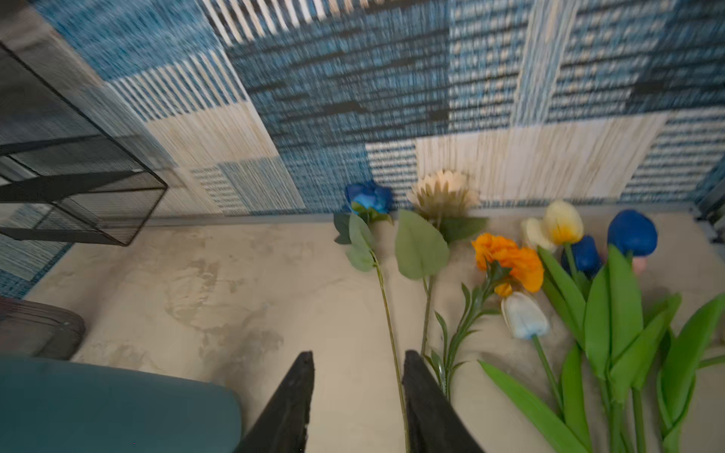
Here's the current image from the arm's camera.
(1) If this picture were projected onto a translucent screen, which side would the marigold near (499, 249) be on for someone watching from behind it: left or right?
Solution: Left.
(2) When adding a border on one side to centre the marigold, which side is left without a border, right or left?
Solution: Left.
